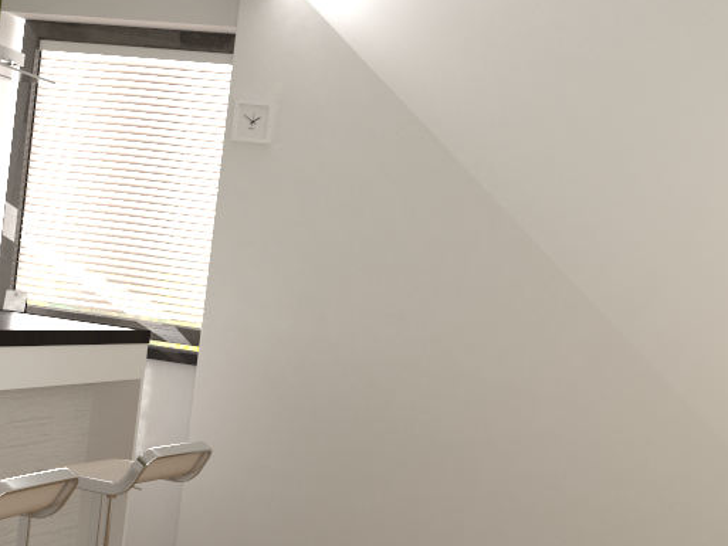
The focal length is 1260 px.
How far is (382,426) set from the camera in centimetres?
526

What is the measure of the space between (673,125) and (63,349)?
249 centimetres

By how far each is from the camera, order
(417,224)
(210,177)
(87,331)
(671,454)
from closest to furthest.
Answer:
(87,331), (671,454), (417,224), (210,177)

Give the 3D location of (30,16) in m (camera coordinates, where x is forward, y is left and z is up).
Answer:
(6.04, 1.57, 1.21)

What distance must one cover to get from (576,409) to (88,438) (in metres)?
1.97

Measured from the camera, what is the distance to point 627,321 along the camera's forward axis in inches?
196

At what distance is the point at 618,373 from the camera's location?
499cm

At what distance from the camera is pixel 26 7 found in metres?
5.96

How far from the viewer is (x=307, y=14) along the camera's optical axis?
544cm

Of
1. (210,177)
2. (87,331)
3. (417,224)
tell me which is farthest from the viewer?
(210,177)

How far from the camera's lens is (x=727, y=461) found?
15.9ft

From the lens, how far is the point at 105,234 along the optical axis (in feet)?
19.7

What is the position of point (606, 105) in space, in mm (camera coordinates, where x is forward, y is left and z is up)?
(5049, -969, 666)

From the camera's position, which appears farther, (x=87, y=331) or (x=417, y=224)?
(x=417, y=224)

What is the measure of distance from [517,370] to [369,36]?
5.04 feet

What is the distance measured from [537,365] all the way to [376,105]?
4.19 feet

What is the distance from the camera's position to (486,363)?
16.9ft

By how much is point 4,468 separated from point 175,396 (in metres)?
1.25

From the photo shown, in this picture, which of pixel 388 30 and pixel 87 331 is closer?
pixel 87 331

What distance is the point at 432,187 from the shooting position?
5.24m

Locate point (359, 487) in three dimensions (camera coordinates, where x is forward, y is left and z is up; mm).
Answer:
(5275, 18, -905)

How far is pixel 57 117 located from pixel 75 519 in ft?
6.80

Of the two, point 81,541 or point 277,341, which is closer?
point 81,541
